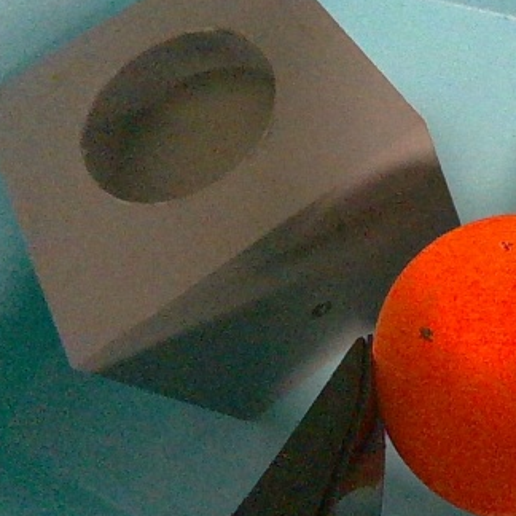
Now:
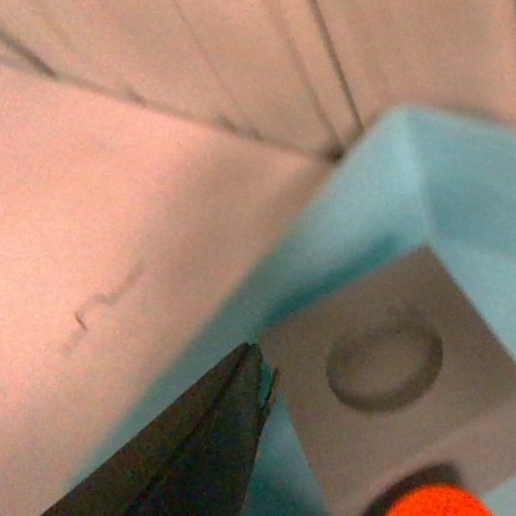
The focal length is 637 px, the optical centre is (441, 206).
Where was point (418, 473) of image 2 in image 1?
[248, 291]
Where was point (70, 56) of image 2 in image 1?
out of view
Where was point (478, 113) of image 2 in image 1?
out of view
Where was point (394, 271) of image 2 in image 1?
out of view
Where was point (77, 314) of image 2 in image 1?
out of view
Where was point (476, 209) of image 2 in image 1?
out of view
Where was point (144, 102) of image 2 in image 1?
out of view
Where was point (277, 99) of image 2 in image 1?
out of view
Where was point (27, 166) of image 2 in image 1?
out of view
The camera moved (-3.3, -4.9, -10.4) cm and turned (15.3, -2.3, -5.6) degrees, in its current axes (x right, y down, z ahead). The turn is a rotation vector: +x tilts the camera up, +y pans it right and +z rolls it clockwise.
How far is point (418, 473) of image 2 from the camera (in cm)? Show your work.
In image 1: (248, 291)
Lens distortion: small
Without the rotation = (248, 291) rotated by (-15.3, 2.3, 5.6) degrees = (247, 453)
Disparity in x = 247 - 418 = -171 px
Pixels from centre = 247 - 441 = -194 px
Depth = (focal length * move right - pixels from centre * move ahead) / disparity = (637 * (-3.3) - (-194) * (-10.4)) / (-171) = (-2102.1 - 2017.6) / (-171) = -4119.7 / (-171) = 24.1 cm
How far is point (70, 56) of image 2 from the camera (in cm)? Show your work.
In image 1: out of view, so can't triangulate
Depth by eye ≈ 51.5 cm
